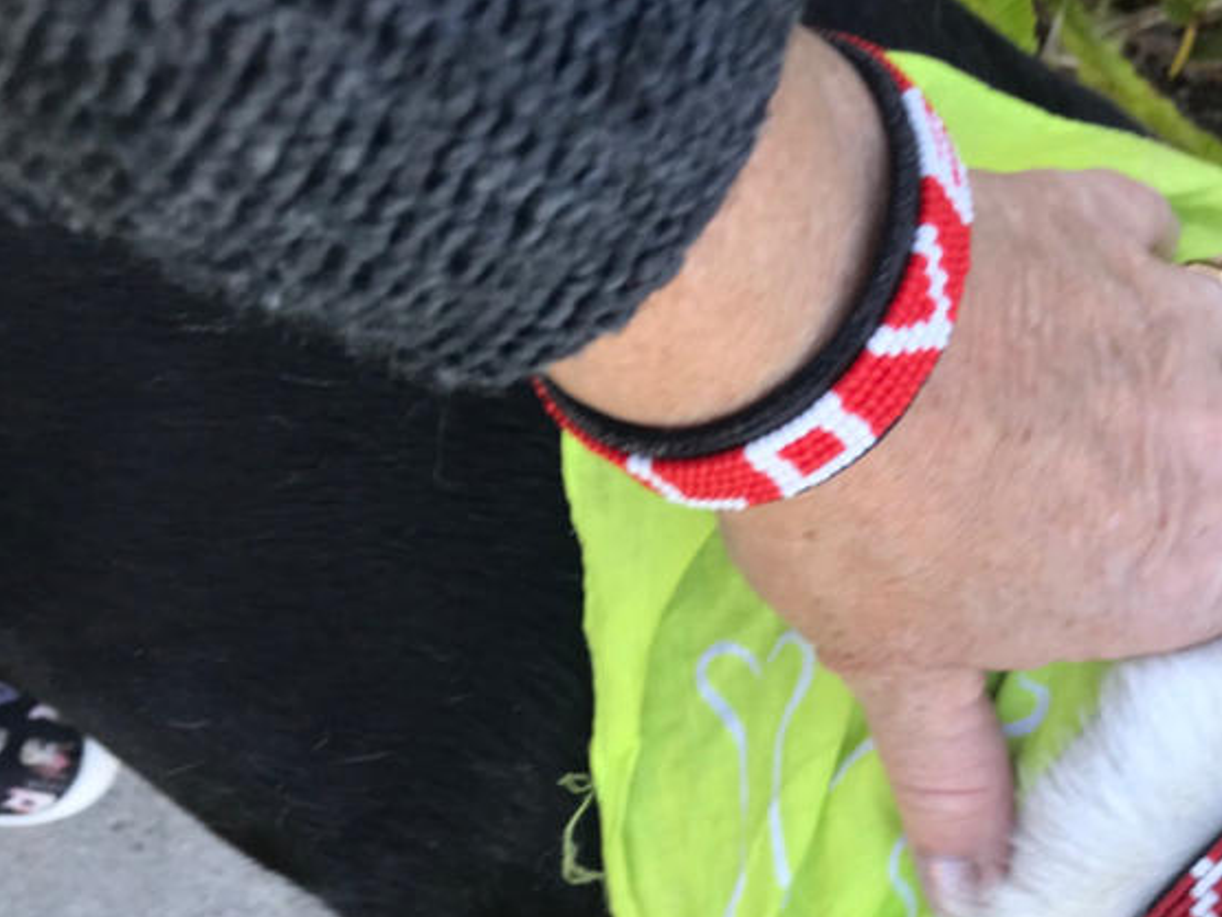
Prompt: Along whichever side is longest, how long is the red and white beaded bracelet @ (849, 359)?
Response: approx. 61 mm

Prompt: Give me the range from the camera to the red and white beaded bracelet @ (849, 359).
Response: approx. 340 mm

